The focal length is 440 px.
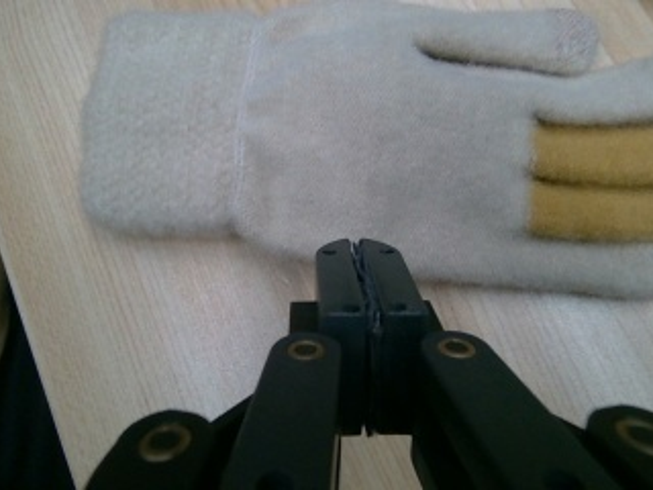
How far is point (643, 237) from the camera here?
0.139m

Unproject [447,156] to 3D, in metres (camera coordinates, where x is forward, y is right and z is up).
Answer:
(0.141, 0.038, 0.028)

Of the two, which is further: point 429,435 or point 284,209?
point 284,209

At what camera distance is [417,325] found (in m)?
0.076

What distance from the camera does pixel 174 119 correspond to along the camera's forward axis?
0.489 feet

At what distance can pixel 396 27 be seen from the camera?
14.7 centimetres

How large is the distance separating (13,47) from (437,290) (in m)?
0.173

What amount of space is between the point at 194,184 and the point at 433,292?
0.281ft

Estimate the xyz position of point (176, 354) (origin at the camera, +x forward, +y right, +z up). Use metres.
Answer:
(0.141, -0.048, -0.035)

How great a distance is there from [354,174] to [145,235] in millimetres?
72

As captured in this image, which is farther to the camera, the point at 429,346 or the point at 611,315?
the point at 611,315

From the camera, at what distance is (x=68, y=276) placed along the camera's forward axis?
0.477 feet

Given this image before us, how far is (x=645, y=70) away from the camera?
146 mm

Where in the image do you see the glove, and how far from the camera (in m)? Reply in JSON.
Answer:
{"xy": [345, 131], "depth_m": 0.140}

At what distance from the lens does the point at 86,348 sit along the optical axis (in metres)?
0.142

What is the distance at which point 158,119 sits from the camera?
0.150 m

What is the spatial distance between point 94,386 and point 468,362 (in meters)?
0.124

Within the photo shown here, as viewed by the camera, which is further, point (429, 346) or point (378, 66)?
point (378, 66)
